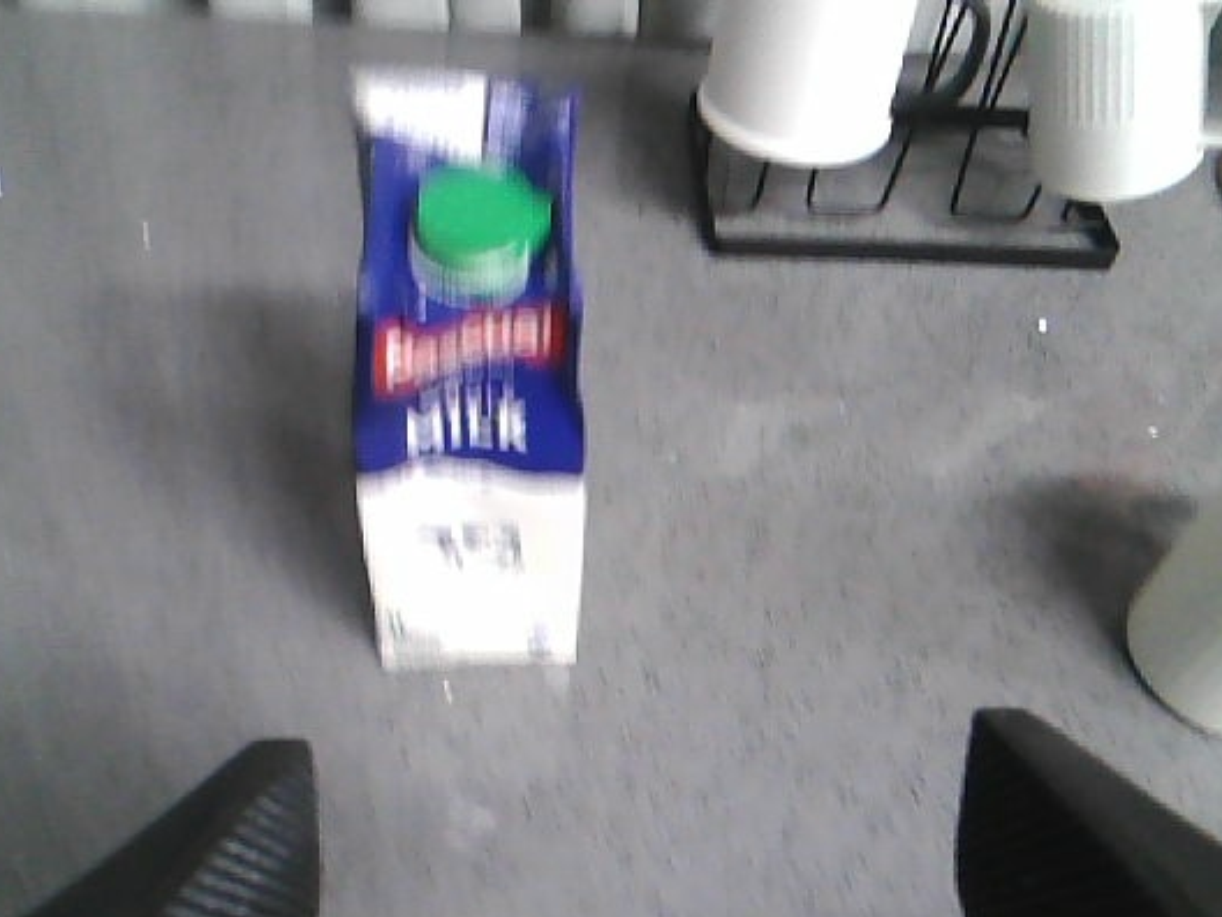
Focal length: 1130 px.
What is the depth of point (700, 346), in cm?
56.2
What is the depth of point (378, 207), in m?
0.30
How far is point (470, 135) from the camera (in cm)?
31.9
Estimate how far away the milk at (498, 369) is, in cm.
31.3
